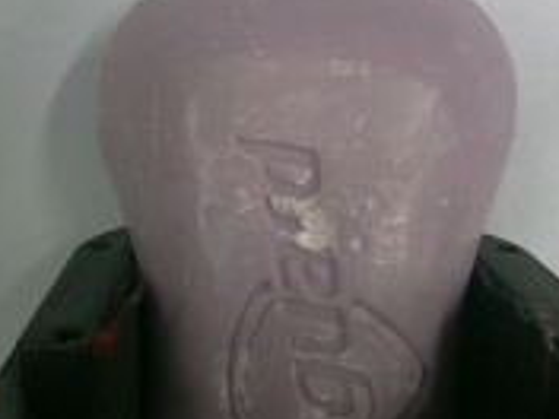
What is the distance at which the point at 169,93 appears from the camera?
78 mm

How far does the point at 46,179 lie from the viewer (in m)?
0.10

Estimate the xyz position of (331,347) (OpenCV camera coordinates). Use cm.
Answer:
(0.6, 1.6, 7.7)

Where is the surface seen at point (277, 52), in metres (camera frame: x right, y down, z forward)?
(0.000, -0.017, 0.078)

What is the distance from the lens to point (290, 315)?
0.08 meters

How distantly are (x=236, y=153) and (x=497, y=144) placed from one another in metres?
0.03

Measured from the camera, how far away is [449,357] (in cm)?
8.5

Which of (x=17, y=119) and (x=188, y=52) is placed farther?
(x=17, y=119)

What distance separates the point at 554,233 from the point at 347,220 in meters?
0.05

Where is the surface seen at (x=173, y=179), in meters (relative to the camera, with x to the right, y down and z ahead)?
(-0.012, -0.003, 0.078)

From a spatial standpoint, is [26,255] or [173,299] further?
[26,255]

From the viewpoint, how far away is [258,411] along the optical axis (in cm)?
7.7

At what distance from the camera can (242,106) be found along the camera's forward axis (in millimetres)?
78

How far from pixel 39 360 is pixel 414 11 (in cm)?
5.7

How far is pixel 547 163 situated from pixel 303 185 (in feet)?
0.17

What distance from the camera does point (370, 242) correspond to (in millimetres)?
78

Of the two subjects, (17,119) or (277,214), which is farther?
(17,119)

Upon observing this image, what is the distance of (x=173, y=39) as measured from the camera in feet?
0.26

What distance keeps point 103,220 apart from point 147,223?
0.03 m

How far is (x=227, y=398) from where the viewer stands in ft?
0.26
